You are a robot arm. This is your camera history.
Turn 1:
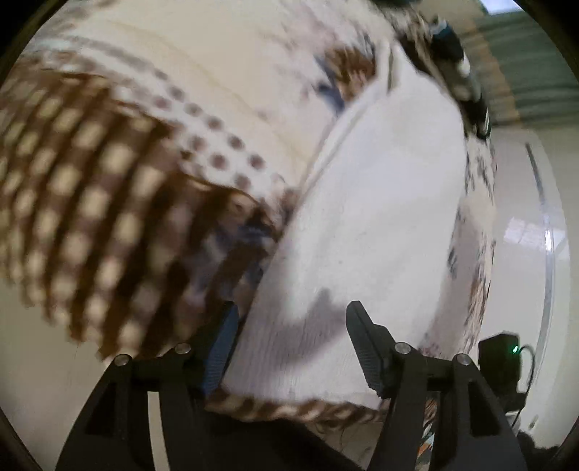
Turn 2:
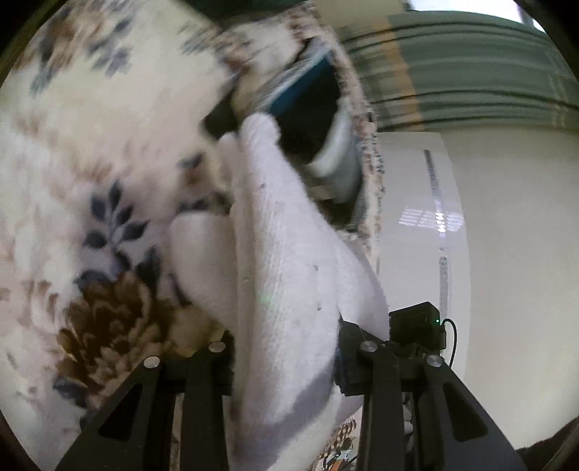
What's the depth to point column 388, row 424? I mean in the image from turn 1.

The depth is 1.5 inches.

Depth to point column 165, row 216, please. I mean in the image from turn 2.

The depth is 5.8 inches.

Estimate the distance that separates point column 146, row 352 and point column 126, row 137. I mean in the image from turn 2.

~6.1 inches

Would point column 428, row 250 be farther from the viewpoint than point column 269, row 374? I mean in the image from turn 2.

Yes.

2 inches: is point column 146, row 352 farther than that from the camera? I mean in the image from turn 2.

Yes.

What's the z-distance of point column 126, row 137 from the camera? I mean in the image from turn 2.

Point column 126, row 137 sits about 4.5 inches away.

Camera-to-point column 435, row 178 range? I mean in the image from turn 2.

The depth is 42.4 inches.

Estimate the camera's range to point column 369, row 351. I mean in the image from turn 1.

Roughly 3.3 inches.

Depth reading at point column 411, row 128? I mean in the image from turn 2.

45.5 inches.

